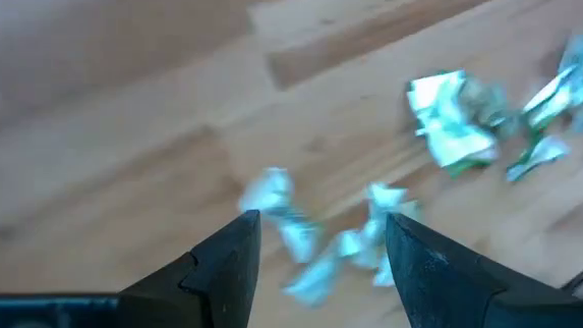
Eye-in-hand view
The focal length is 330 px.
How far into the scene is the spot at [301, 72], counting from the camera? It's roughly 18.5 cm from the lens.
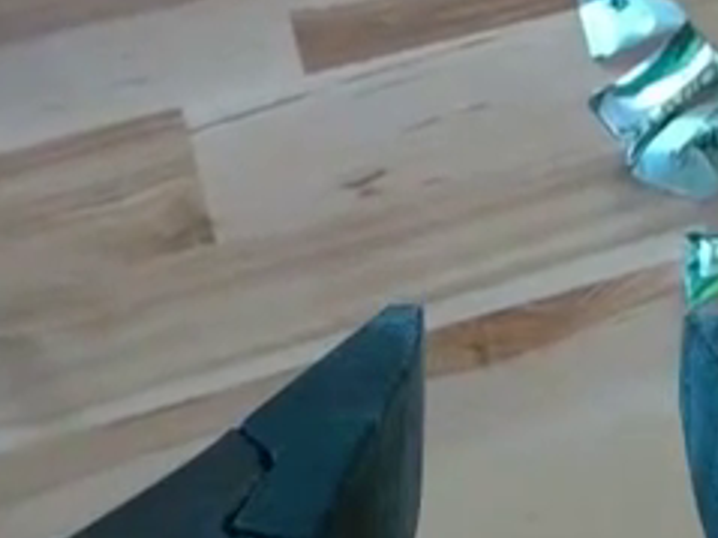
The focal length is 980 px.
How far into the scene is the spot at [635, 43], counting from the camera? It's roughly 30.6 cm from the lens.
